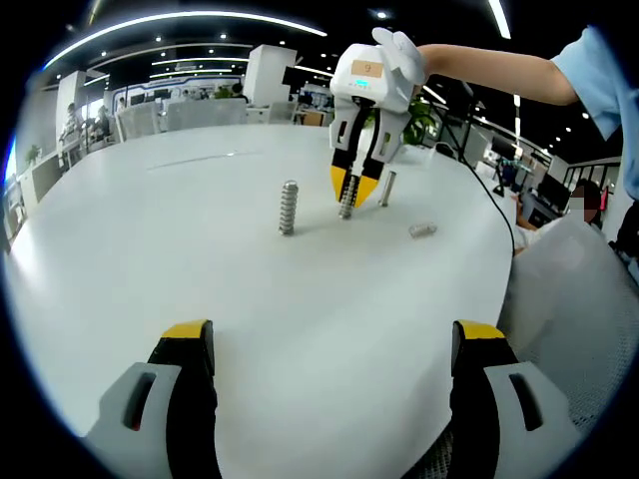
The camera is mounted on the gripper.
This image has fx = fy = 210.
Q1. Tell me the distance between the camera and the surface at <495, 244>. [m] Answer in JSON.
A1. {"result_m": 0.311}

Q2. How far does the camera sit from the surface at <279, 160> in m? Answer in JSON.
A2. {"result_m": 0.465}

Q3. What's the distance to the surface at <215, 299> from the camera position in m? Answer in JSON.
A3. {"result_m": 0.142}

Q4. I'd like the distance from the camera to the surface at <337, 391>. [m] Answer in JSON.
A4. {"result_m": 0.103}

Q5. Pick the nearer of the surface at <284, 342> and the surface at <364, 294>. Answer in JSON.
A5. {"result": "surface at <284, 342>"}

